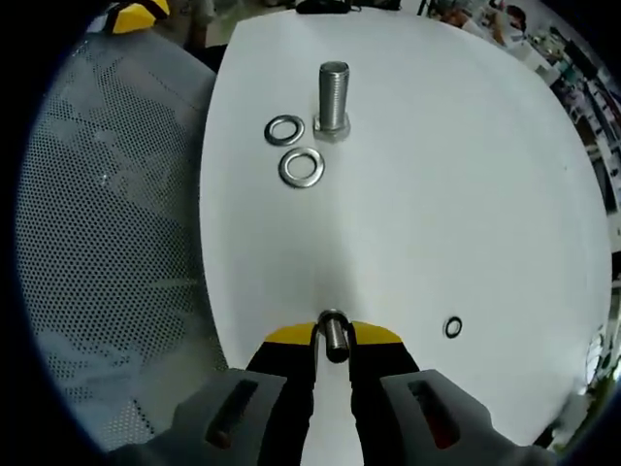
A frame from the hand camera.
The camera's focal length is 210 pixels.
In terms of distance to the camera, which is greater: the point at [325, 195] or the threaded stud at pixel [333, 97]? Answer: the point at [325, 195]
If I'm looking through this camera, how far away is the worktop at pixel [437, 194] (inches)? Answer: 6.1 in
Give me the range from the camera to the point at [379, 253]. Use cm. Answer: 14.6 cm
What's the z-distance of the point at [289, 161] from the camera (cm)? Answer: 15.9 cm
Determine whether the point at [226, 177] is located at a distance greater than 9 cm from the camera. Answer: yep
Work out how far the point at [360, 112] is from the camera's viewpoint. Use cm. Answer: 17.1 cm
